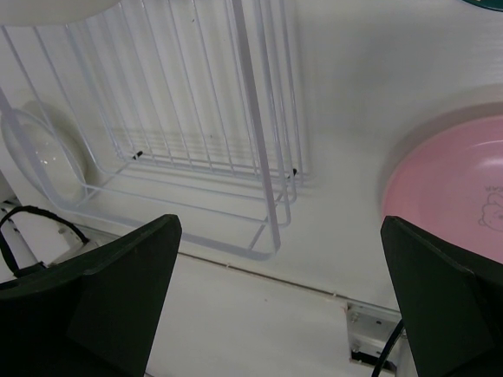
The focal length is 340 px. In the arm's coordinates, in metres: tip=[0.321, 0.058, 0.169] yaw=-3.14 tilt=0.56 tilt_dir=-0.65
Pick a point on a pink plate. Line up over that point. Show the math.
Pink plate: pixel (486, 195)
Where the gripper would land: (375, 102)
Error right in the image ≈ 0.103 m
Error up in the image ≈ -0.066 m
Image right, in the arm's axes = (cos(yaw), sin(yaw)) = (cos(-3.14), sin(-3.14)) = (-1.000, -0.002)
Image up, in the arm's axes = (-sin(yaw), cos(yaw)) = (0.002, -1.000)
Move = error right · image right + error up · image up = 0.103 · (-1.000, -0.002) + (-0.066) · (0.002, -1.000) = (-0.103, 0.066) m
New position = tip + move = (0.321, 0.058) + (-0.103, 0.066) = (0.218, 0.124) m
Distance to move = √((-0.103)² + 0.066²) = 0.122 m
Lined up before moving (within 0.02 m)? 0.122 ≥ 0.02, so no
